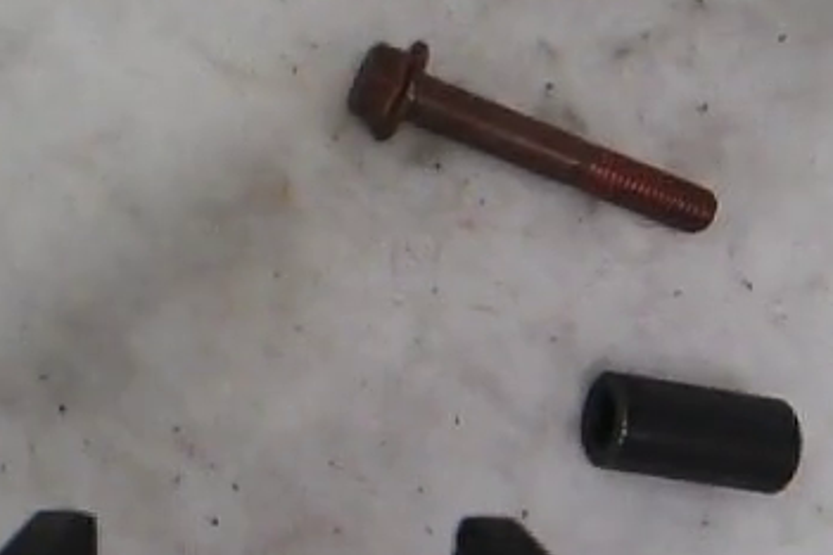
Question: If the short black sleeve at (691,430) and the rusty bolt at (525,138) traded places in a tray, with the short black sleeve at (691,430) moving to where the rusty bolt at (525,138) is, which way in the image would the short black sleeve at (691,430) move, right or left?
Answer: Left.

Question: Would turning the camera right reduce the error in centring the short black sleeve at (691,430)?
Answer: Yes.

